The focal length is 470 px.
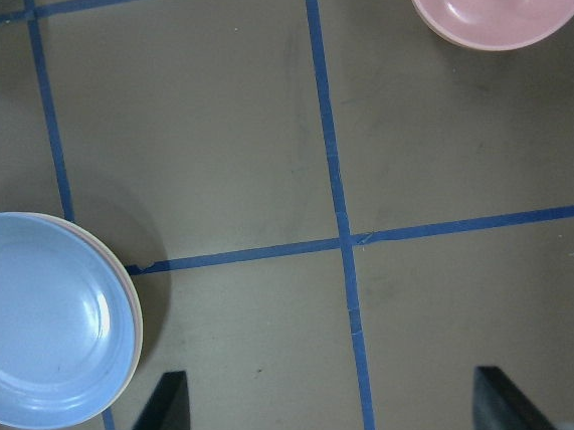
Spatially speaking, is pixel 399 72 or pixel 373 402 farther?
pixel 373 402

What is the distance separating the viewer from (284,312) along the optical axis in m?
0.43

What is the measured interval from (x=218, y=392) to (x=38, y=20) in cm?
37.2

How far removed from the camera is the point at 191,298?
0.43m

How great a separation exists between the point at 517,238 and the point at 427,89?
150 millimetres

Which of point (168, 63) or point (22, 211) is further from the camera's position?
point (22, 211)

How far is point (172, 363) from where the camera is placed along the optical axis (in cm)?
44.2

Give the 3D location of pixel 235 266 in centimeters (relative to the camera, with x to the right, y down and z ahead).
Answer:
(-4.6, 4.7, 42.4)

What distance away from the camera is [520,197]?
39.7cm

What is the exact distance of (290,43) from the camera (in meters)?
0.40

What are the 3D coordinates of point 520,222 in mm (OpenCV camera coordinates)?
(201, 6, 399)

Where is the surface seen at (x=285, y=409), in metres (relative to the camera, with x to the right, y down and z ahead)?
(-0.001, 0.182, 0.438)

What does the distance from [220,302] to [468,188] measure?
243mm

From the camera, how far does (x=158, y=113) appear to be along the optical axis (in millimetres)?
411

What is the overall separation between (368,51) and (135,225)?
25.6 cm

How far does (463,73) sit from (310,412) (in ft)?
1.09

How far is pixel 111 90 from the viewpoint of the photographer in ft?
1.35

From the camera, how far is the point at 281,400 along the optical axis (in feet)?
1.43

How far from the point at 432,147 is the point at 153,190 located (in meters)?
0.25

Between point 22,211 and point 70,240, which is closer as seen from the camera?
point 70,240

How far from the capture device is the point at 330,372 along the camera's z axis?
0.43 meters
